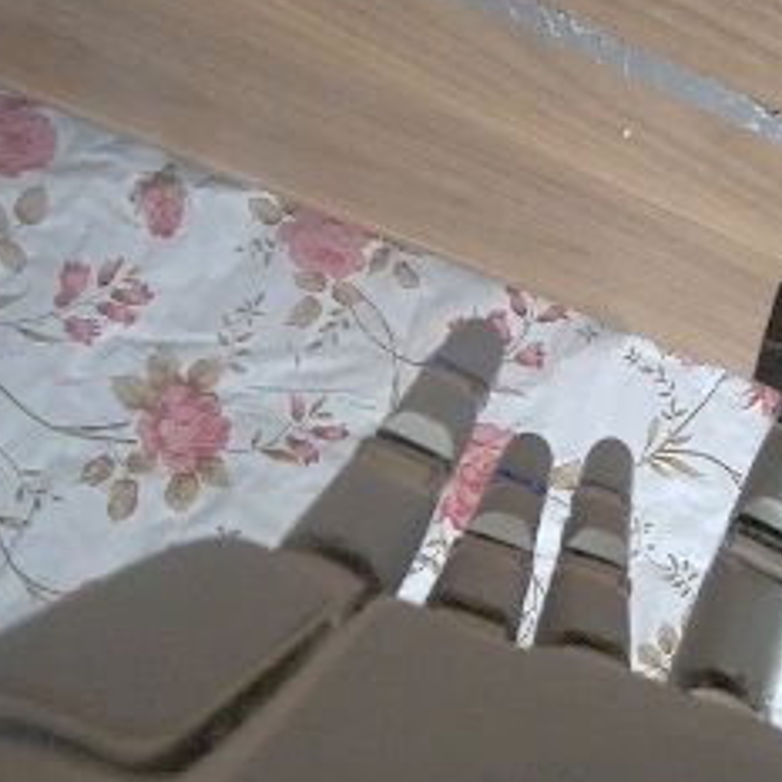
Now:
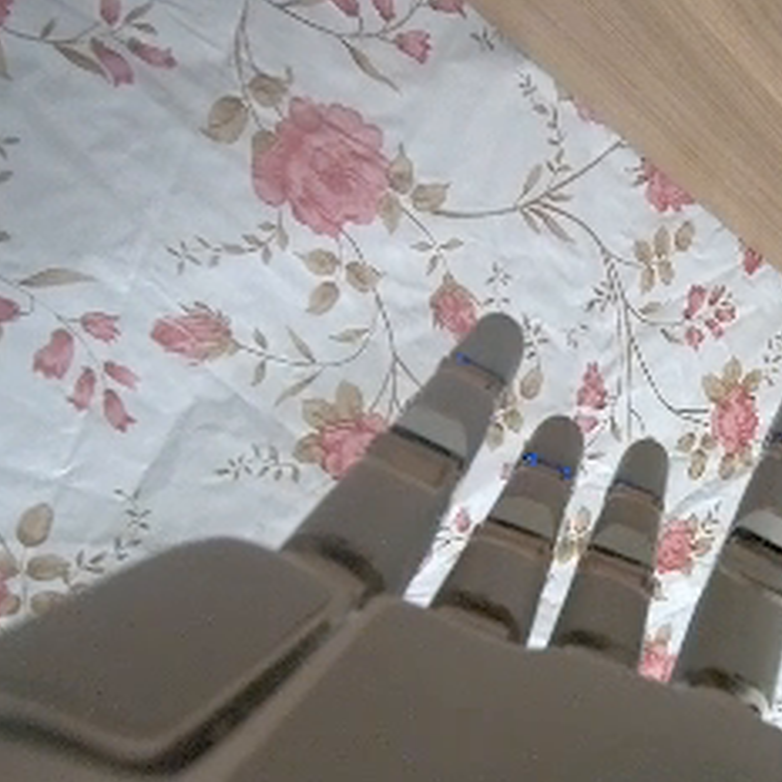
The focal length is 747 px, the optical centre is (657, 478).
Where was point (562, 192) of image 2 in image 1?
[682, 434]
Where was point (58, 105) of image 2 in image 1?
[266, 495]
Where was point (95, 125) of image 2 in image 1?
[294, 502]
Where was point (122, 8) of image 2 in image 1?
[306, 406]
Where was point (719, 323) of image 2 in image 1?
out of view
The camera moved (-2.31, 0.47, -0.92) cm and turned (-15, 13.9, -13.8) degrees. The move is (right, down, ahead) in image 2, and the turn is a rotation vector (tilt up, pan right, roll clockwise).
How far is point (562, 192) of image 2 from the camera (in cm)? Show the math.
In image 1: (682, 434)
Lens distortion: small, but non-square pixels can throw off triangulation
Depth by eye ≈ 58.1 cm
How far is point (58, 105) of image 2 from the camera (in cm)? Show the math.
In image 1: (266, 495)
Lens distortion: small, but non-square pixels can throw off triangulation
Depth by eye ≈ 42.2 cm
